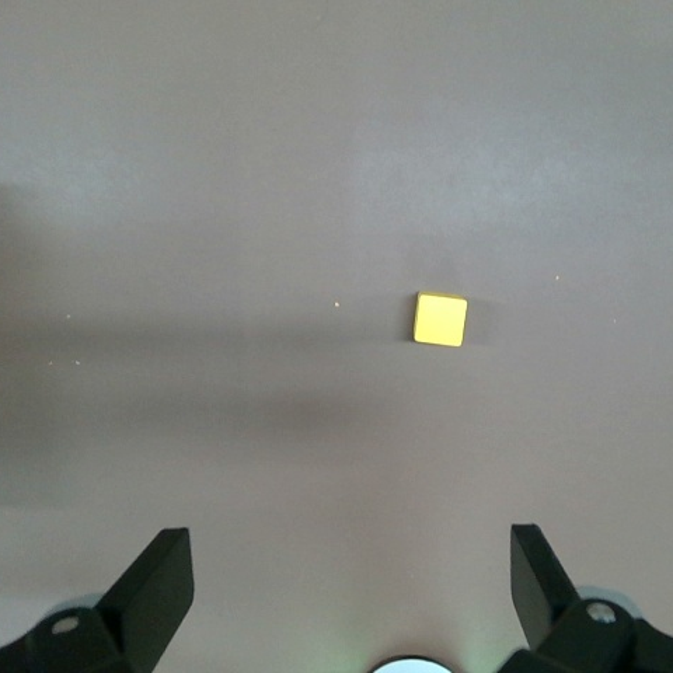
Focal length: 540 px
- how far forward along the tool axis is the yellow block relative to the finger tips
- 0.405 m
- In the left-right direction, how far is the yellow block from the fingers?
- right 0.067 m
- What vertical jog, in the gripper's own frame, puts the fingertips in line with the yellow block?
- up 0.041 m
